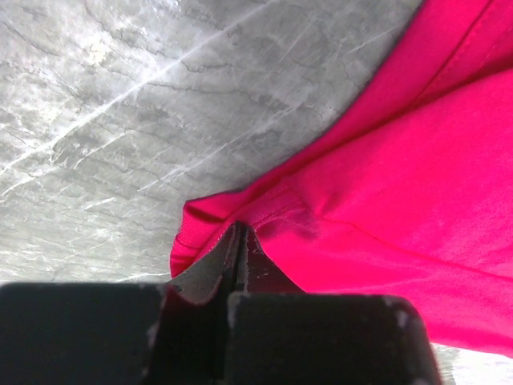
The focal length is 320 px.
Q: how far do I still have to push forward to be even with the crimson cloth at x=394, y=204
I need it in metres.
A: 0.006 metres.
Q: Give me the side offset to the crimson cloth at x=394, y=204, measured from the fingertips.
Options: left by 0.069 metres | right by 0.069 metres
A: right by 0.069 metres
